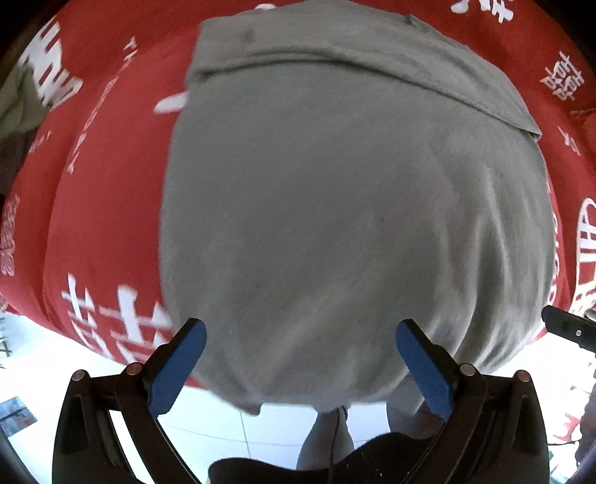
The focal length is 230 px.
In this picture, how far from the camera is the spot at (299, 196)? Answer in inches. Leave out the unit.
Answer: 6
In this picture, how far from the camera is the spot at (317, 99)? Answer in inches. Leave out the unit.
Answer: 6
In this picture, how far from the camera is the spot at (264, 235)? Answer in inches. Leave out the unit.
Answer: 6
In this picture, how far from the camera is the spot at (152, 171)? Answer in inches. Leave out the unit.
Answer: 7
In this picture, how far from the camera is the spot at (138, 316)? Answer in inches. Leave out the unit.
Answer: 7
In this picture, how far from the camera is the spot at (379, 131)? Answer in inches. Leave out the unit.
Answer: 6
